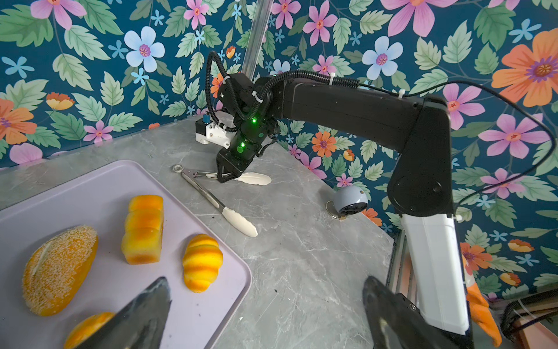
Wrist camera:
Which one is closer to the lens, the seeded roll @ (57, 269) or the spot at (150, 21), in this image?
A) the seeded roll @ (57, 269)
B) the spot at (150, 21)
A
farther from camera: the spot at (417, 215) than the spot at (471, 17)?
A) Yes
B) No
B
Distance of the seeded roll @ (57, 269) relative to the striped bun @ (201, 262)?
A) 30.5 cm
B) 18.2 cm
C) 51.1 cm
B
If I drew a straight line from the spot at (196, 103) to the spot at (471, 17), how long would it be?
A) 108.6 cm
B) 68.2 cm
C) 42.8 cm
B
What depth does the camera see the striped bun @ (201, 262) at?
A) 49.4 cm
B) 21.8 cm
C) 32.8 cm
D) 74.5 cm
C
